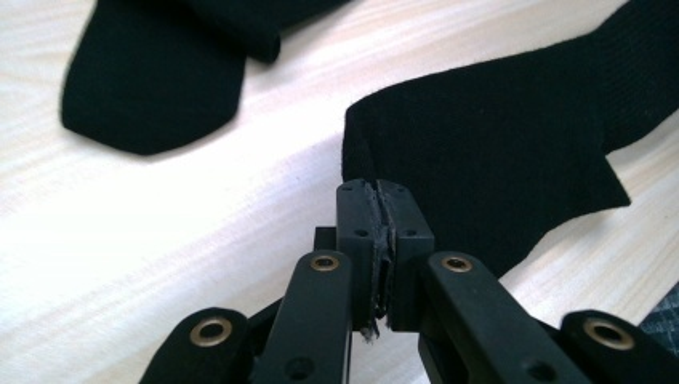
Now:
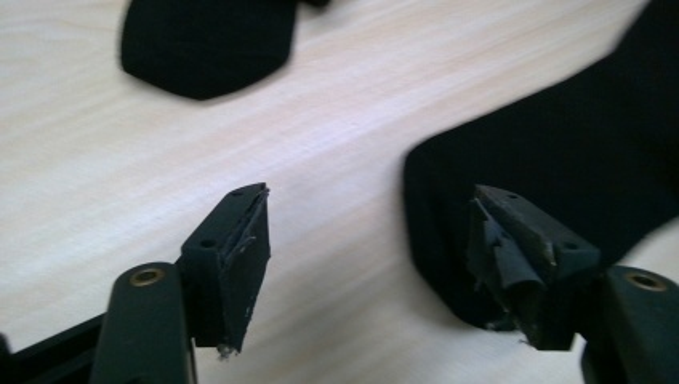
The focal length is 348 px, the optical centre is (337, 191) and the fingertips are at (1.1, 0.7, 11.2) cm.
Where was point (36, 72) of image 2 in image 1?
out of view
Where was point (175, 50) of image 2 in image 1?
[120, 106]
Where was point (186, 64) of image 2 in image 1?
[131, 120]
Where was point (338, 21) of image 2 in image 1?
[286, 77]
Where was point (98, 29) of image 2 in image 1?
[39, 82]
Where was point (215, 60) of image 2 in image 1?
[161, 116]
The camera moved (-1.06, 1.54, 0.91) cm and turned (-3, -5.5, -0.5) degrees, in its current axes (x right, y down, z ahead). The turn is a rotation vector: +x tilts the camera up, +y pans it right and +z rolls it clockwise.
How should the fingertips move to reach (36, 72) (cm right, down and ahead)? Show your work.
Match in image 1: out of view, so can't triangulate
Estimated depth ≈ 15.2 cm
Right of the camera ≈ -13.3 cm
Down from the camera ≈ -5.2 cm
From the fingertips = (right, down, depth) - fingertips = (-13.3, -5.2, 15.2) - (1.1, 0.7, 11.2) = (-14.4, -5.9, 4.0) cm
Is that point where the fingertips would close? no
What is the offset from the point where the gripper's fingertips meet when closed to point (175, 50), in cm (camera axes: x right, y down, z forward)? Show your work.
Match in image 1: (120, 106)
Lens distortion: small
Corrected for the turn = (120, 106) rotated by (3, 5.5, 0.5) degrees = (162, 90)
Shift in y = 90 - 50 = 40 px
Pixels from centre = 90 - 191 = -101 px
Depth = (focal length * move down - pixels from centre * move ahead) / shift = (348 * 1.54 - (-101) * 0.91) / 40 = (535.92 - (-91.91)) / 40 = 627.83 / 40 = 15.7 cm
Right of the camera = (x - centre x) * depth / focal length = (175 - 337) * 15.7 / 348 = -7.3 cm
Down from the camera = (y - centre y) * depth / focal length = (50 - 191) * 15.7 / 348 = -6.4 cm
From the fingertips = (right, down, depth) - fingertips = (-7.3, -6.4, 15.7) - (1.1, 0.7, 11.2) = (-8.4, -7.1, 4.5) cm
Is that point where the fingertips would close? no
